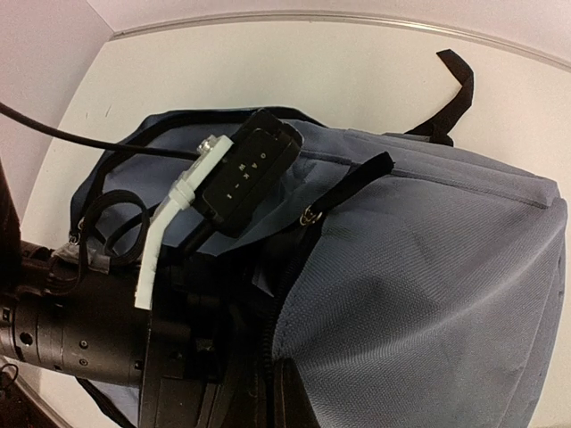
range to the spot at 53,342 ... 0.091 meters
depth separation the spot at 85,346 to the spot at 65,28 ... 0.358 meters
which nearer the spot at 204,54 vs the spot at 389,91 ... the spot at 389,91
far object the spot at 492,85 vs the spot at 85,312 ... the spot at 492,85
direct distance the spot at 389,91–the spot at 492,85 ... 0.148 meters
